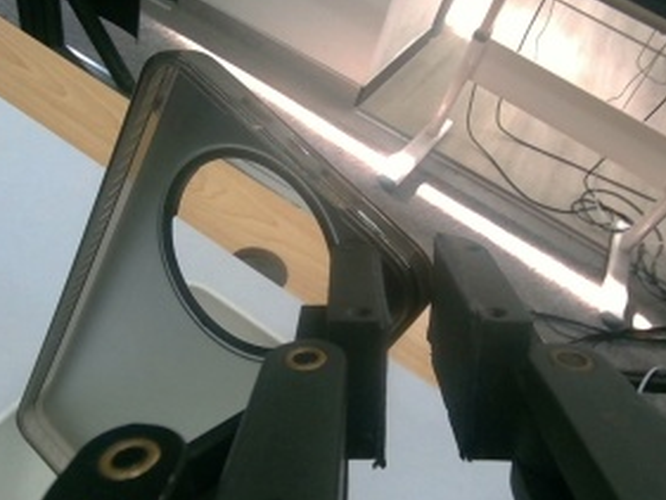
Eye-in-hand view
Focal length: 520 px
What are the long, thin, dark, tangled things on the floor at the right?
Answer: Cables
I need the actual distance from the case at (114, 313) to pixel (351, 86), not the on-screen one. Report lengths in metres. Number only.
Answer: 1.71
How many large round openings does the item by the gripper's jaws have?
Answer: One
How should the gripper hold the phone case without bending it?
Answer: Pinch its edge gently
